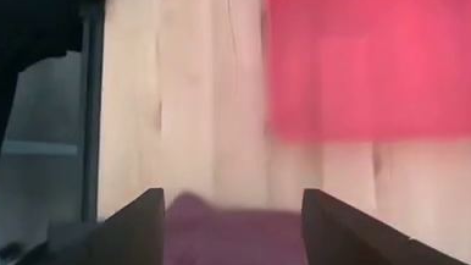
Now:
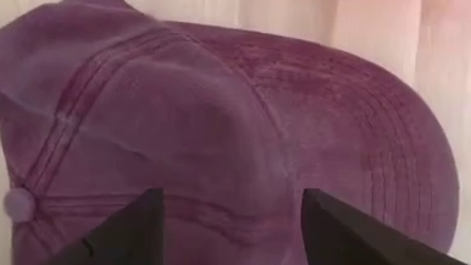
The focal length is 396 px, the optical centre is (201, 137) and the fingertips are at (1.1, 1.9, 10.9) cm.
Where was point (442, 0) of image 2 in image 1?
[387, 183]
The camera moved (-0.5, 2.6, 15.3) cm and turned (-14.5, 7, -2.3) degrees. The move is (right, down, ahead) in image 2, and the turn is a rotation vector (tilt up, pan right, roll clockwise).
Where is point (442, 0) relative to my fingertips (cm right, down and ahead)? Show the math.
Same point in image 1: (387, 183)
Lens distortion: small
With the camera's turn undone = (387, 183) rotated by (14.5, -7, 2.3) degrees = (331, 89)
Shift in x = 331 - 442 = -111 px
Pixels from centre = 331 - 201 = 130 px
Depth = (focal length × move right - pixels from centre × move ahead) / shift = (396 × (-0.5) - 130 × 15.3) / (-111) = (-198 - 1989) / (-111) = -2187 / (-111) = 19.7 cm
Right of the camera = (x - centre x) × depth / focal length = (442 - 201) × 19.7 / 396 = 12.0 cm
Down from the camera = (y - centre y) × depth / focal length = (0 - 137) × 19.7 / 396 = -6.8 cm
Offset = (right, down, depth) - fingertips = (12.0, -6.8, 19.7) - (1.1, 1.9, 10.9) = (10.9, -8.7, 8.8) cm
Would closing now pinch that exact spot? no
